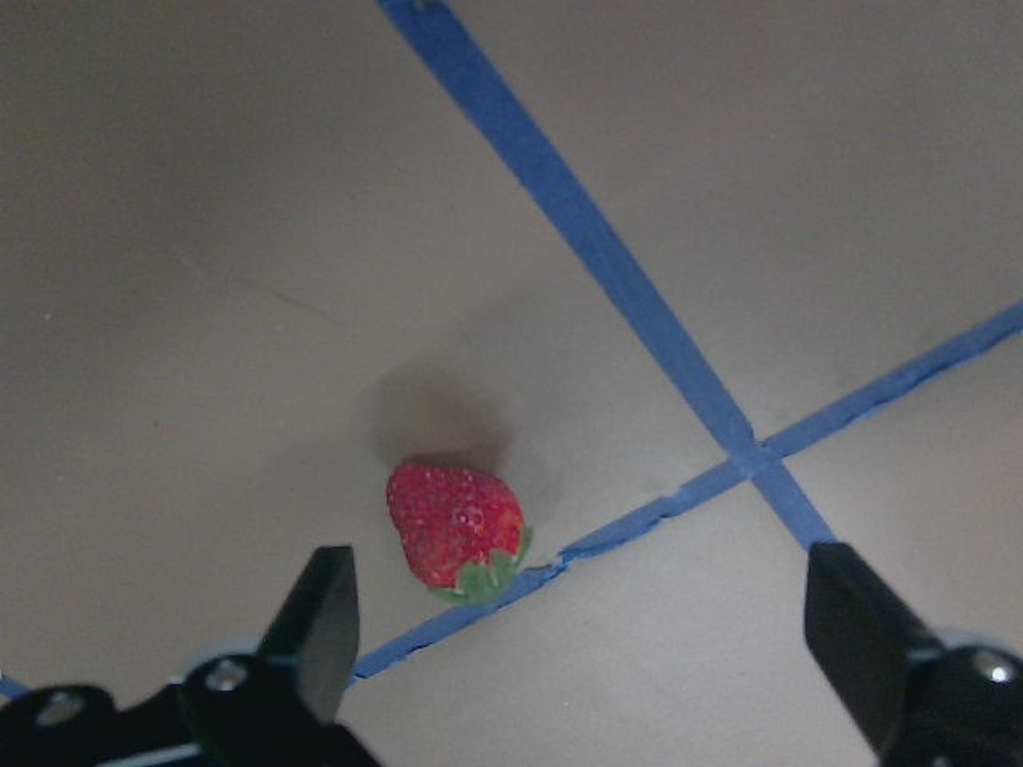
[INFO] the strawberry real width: 3 cm
